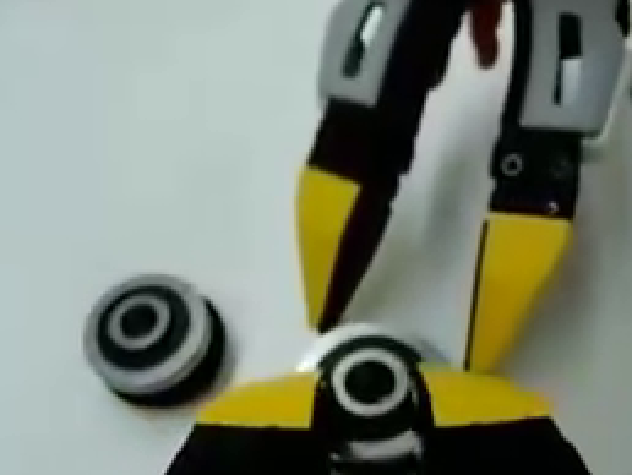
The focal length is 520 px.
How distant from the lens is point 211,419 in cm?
9.3

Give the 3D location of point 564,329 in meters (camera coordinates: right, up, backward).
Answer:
(0.078, -0.033, -0.153)

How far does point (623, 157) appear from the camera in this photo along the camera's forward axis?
0.20 m

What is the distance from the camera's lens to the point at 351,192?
0.15m

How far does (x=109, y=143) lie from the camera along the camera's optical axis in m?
0.25

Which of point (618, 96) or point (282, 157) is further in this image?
point (282, 157)

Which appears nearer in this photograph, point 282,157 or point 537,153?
point 537,153

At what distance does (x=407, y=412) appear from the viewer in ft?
0.42

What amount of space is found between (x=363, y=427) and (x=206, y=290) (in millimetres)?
81

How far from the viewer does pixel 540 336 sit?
0.503 feet

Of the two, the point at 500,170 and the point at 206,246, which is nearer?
the point at 500,170

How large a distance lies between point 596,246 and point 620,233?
1.3 cm

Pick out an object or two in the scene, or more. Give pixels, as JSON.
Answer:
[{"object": "black rubber ring", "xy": [373, 400]}]

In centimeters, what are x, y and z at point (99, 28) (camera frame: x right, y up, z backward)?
(-17.5, 15.6, -36.3)

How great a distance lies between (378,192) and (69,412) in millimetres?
126

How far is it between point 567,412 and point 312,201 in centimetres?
9.9

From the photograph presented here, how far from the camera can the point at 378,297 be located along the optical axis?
17.4cm

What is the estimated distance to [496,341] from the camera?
129mm
